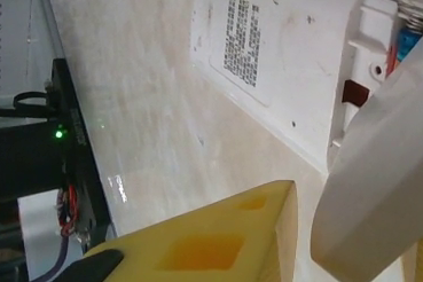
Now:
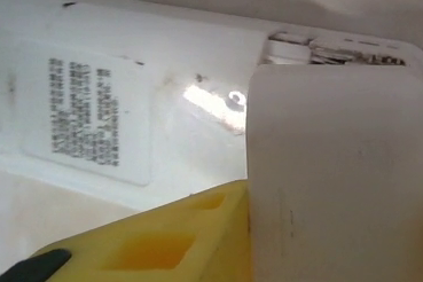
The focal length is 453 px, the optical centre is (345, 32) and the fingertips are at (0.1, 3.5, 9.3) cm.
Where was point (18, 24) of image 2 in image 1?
out of view
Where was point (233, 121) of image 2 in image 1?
[327, 62]
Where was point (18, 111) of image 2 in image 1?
[211, 33]
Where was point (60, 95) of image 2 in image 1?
[231, 23]
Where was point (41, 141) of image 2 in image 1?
[219, 58]
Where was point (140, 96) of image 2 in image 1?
[273, 31]
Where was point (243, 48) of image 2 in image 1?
out of view
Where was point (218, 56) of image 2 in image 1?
[326, 3]
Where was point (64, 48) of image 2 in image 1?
out of view
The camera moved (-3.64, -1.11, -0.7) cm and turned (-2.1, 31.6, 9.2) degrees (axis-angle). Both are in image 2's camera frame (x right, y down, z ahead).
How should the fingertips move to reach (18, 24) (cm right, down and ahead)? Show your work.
In image 1: out of view, so can't triangulate
Depth ~ 11.3 cm
Right of the camera = (x - centre x) * depth / focal length = (18 - 345) * 11.3 / 453 = -8.2 cm
Down from the camera = (y - centre y) * depth / focal length = (24 - 32) * 11.3 / 453 = -0.2 cm
From the fingertips = (right, down, depth) - fingertips = (-8.2, -0.2, 11.3) - (0.1, 3.5, 9.3) = (-8.3, -3.7, 2.0) cm
Between the fingers? no
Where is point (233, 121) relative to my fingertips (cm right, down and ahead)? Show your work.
In image 1: (327, 62)
Lens distortion: small
Corrected for the turn = (327, 62) rotated by (2.1, -31.6, -9.2) degrees = (48, 75)
Shift in x = 48 - 233 = -185 px
Pixels from centre = 48 - 345 = -297 px
Depth = (focal length * move right - pixels from centre * move ahead) / shift = (453 * (-3.64) - (-297) * (-0.7)) / (-185) = (-1648.92 - 207.9) / (-185) = -1856.82 / (-185) = 10.0 cm
Right of the camera = (x - centre x) * depth / focal length = (233 - 345) * 10.0 / 453 = -2.5 cm
Down from the camera = (y - centre y) * depth / focal length = (121 - 32) * 10.0 / 453 = 2.0 cm
From the fingertips = (right, down, depth) - fingertips = (-2.5, 2.0, 10.0) - (0.1, 3.5, 9.3) = (-2.6, -1.5, 0.7) cm
Between the fingers? maybe
